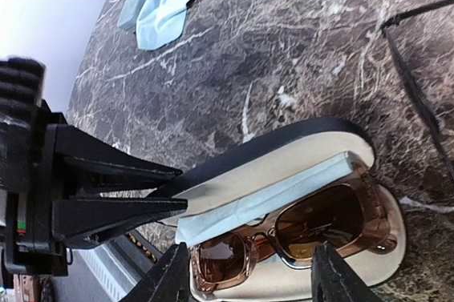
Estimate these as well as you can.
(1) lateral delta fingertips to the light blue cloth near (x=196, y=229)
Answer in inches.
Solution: From here, 1.3 inches to the left.
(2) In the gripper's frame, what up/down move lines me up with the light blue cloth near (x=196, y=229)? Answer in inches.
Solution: Go 1.9 inches down.
